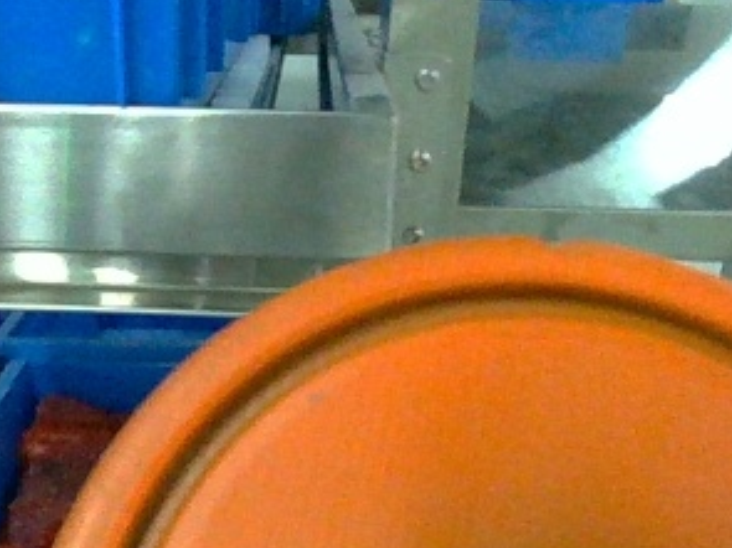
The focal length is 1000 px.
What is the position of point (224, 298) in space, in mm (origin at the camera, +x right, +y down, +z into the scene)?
(-70, 13, 487)

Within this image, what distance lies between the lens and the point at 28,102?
0.443 metres

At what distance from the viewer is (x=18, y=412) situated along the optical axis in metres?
1.058

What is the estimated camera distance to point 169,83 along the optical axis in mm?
447

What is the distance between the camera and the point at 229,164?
450 millimetres

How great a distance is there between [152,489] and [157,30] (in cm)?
36.1

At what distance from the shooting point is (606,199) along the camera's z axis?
72.6cm

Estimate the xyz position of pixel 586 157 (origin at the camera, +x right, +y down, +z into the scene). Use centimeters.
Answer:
(16.9, -8.9, 79.6)

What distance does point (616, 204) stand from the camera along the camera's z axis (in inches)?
28.23

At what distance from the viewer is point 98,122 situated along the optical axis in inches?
17.14

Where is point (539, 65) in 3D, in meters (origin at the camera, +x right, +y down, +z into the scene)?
(0.170, -0.206, 1.020)

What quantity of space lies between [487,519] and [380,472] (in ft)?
0.044

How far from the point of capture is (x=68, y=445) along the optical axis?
1.044 m

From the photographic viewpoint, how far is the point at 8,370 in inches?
41.99
